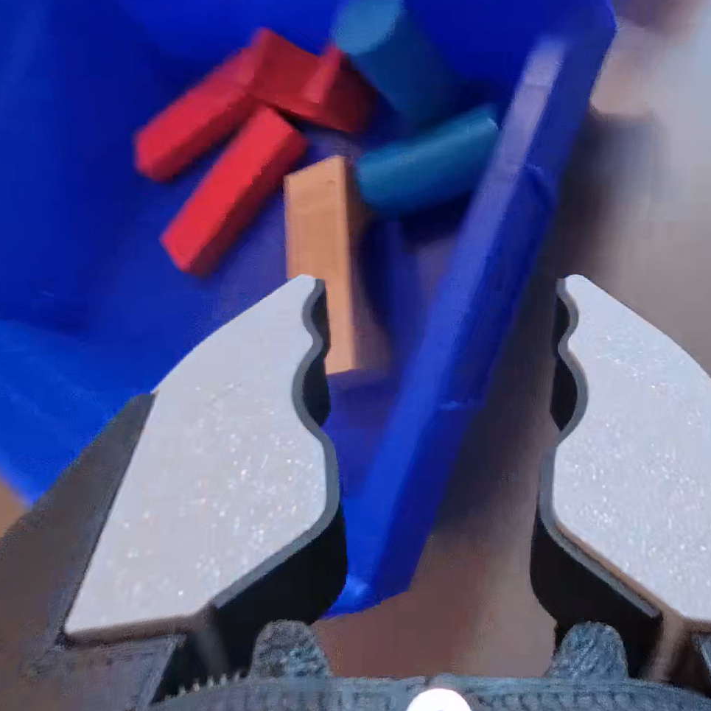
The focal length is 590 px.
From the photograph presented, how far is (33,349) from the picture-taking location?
33.2cm

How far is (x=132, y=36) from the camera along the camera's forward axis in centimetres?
34.7

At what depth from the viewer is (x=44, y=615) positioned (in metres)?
0.069

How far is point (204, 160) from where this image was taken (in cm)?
34.6

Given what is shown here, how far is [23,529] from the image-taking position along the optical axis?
0.079m

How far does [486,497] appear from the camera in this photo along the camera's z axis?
0.214 meters
